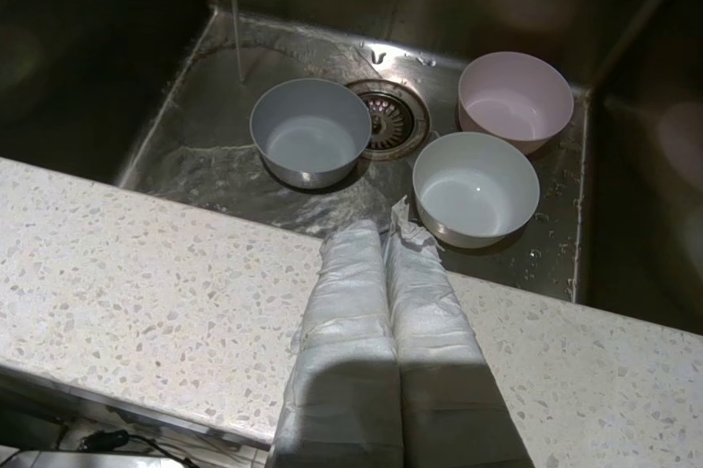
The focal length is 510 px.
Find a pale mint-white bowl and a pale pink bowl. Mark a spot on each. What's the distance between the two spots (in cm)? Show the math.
Pale mint-white bowl: pixel (475, 185), depth: about 52.1 cm
Pale pink bowl: pixel (515, 96), depth: about 56.8 cm
Offset across the image: about 12.3 cm
Depth offset = 56.8 - 52.1 = 4.7 cm
Total distance = sqrt(offset across the image^2 + depth offset^2) = sqrt(12.3^2 + 4.7^2) = 13.2 cm
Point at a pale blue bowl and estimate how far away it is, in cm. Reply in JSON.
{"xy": [309, 131], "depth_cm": 54.9}
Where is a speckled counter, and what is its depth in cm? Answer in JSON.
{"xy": [61, 254], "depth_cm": 23.0}
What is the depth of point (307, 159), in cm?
52.8
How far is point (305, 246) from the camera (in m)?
0.242
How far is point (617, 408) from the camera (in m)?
0.211
